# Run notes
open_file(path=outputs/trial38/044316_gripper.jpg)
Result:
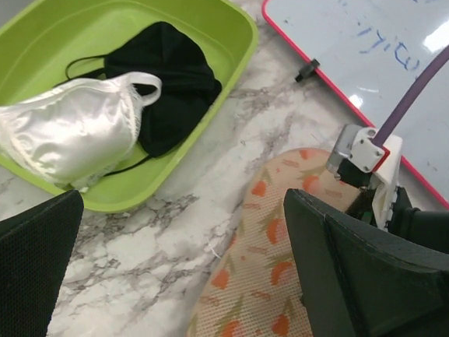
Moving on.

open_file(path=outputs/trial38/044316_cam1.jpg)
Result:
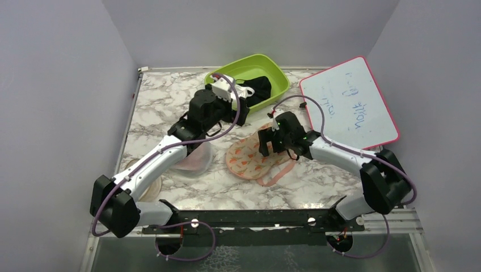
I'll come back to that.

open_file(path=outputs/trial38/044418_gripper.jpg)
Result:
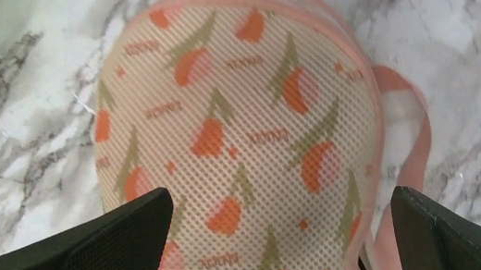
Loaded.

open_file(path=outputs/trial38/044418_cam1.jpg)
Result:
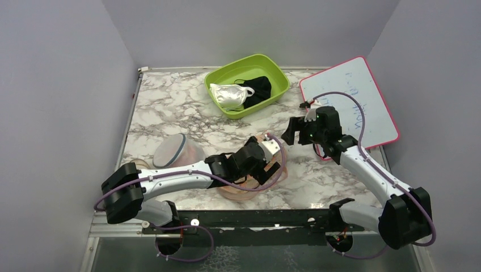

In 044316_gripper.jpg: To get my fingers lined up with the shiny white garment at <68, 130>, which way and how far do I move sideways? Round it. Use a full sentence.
Laterally, the shiny white garment at <68, 130> lies away from the gripper tips by 13 cm to the left.
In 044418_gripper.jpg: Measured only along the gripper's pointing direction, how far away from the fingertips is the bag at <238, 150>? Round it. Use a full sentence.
Ignoring sideways offset, the bag at <238, 150> is ahead of the fingertips along the tool axis by 6 cm.
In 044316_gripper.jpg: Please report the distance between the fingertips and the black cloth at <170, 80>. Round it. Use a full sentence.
The distance separating the black cloth at <170, 80> from the fingertips is 30 cm.
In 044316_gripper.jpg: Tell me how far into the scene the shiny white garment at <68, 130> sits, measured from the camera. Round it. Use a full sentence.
From where the picture was taken, the shiny white garment at <68, 130> is about 35 cm away.
